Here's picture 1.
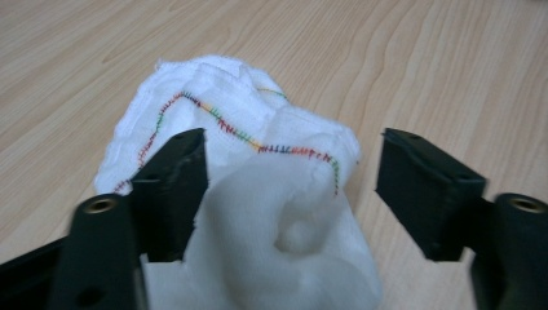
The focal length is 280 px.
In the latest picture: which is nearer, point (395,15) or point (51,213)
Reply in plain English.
Point (51,213), I think.
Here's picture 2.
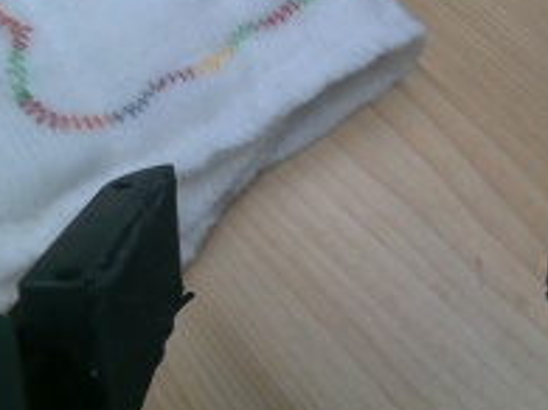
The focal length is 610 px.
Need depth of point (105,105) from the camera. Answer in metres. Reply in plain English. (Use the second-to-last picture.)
Maybe 0.195 m.
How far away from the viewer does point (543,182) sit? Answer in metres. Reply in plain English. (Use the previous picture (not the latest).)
The depth is 0.157 m.
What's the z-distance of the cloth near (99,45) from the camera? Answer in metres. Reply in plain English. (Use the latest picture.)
It's roughly 0.161 m from the lens.
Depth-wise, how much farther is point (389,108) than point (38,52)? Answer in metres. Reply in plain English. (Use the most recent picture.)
by 0.041 m
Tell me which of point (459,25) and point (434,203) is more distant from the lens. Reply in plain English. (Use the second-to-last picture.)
It's point (459,25).
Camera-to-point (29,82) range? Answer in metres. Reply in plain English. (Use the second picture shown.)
0.155 m or so.
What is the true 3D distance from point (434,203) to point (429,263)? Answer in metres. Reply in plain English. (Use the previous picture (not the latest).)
Straight line: 0.084 m.
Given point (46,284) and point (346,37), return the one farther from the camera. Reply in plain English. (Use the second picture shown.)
Looks like point (346,37).
